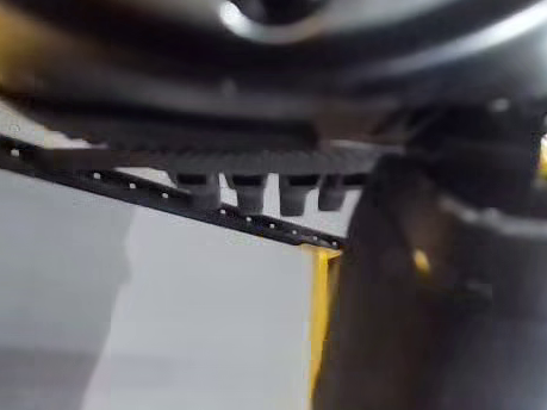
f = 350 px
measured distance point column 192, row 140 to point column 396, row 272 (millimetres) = 40
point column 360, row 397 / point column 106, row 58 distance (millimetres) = 63
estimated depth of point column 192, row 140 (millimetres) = 63
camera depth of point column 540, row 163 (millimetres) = 49
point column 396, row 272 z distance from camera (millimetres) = 50
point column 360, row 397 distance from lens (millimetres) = 55
